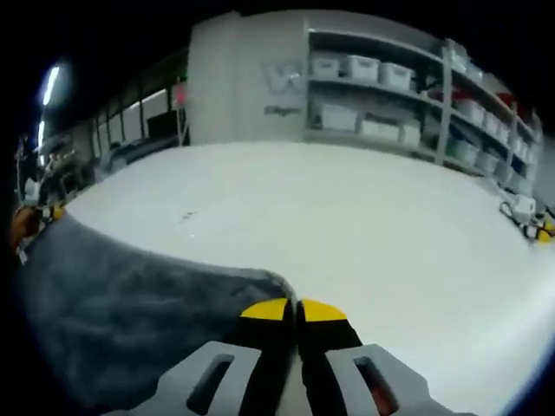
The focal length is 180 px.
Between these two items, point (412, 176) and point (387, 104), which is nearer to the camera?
point (412, 176)

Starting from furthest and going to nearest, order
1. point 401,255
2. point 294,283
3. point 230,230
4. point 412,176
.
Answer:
point 412,176 → point 230,230 → point 401,255 → point 294,283

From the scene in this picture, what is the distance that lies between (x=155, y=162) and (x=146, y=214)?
1.577 feet

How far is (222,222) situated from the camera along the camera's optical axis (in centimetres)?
21.3

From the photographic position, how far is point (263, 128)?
220.1cm

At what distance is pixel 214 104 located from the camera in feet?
6.459

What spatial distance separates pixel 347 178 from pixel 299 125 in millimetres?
2073

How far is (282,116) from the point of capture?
2.096 meters

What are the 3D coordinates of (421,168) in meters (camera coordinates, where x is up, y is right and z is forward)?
(0.163, 0.446, 0.495)

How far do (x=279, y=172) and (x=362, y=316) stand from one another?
311 millimetres

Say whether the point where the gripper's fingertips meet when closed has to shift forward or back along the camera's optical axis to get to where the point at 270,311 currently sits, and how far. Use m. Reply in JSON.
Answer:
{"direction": "back", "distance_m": 0.037}

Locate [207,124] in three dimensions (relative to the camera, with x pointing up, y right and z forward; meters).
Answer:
(1.252, -1.111, 2.100)

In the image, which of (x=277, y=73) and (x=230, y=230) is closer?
(x=230, y=230)

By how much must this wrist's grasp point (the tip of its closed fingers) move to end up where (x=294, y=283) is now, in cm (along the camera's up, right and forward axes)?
(0.3, -0.8, 1.0)

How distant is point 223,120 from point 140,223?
239.7cm

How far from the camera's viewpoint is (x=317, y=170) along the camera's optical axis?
1.264 ft

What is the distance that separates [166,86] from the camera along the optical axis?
2.261 meters

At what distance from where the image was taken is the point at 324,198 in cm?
26.7

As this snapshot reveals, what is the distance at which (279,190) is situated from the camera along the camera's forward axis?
0.292 metres

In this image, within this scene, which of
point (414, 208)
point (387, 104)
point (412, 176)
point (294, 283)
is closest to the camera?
point (294, 283)

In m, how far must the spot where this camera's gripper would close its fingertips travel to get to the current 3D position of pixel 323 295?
0.014

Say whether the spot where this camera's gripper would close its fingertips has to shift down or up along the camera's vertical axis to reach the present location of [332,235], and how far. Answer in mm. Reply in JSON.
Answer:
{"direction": "up", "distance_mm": 35}

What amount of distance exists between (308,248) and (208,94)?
261.3 centimetres

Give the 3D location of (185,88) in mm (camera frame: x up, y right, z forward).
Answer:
(1770, -1446, 1785)

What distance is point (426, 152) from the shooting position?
4.749ft

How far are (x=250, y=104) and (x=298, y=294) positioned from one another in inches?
98.02

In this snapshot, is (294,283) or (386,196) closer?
(294,283)
